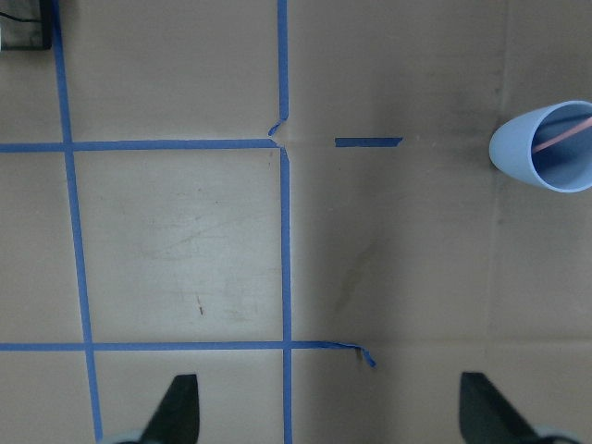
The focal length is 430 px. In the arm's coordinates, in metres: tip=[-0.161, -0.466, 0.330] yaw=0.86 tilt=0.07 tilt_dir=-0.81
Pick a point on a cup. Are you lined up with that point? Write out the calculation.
Cup: at (548, 151)
Spot straight below the gripper: (311, 222)
Gap right in the picture ≈ 0.251 m
Gap up in the picture ≈ 0.078 m
Picture right, in the arm's axes = (cos(yaw), sin(yaw)) = (cos(0.86), sin(0.86)) = (0.652, 0.758)
Picture up, in the arm's axes = (-sin(yaw), cos(yaw)) = (-0.758, 0.652)
Move = gap right × picture right + gap up × picture up = 0.251 × (0.652, 0.758) + 0.078 × (-0.758, 0.652) = (0.105, 0.241) m
New position = tip + move = (-0.161, -0.466) + (0.105, 0.241) = (-0.056, -0.225) m
Length of the move = √(0.105² + 0.241²) = 0.263 m
Lined up (within 0.02 m)? 0.263 ≥ 0.02, so no
